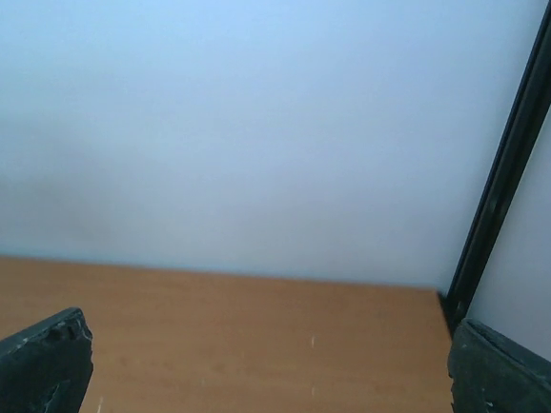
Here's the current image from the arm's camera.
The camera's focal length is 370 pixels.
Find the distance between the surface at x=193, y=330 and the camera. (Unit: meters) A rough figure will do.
0.59 m.
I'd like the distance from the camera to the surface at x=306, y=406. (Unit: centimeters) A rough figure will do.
49 cm.
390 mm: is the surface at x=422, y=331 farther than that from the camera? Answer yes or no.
Yes.
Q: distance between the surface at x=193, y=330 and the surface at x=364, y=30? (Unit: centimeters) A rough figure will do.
49 cm.
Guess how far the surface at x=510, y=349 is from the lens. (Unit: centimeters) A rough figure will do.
7 cm.
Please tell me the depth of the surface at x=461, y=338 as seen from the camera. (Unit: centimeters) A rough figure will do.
9 cm.
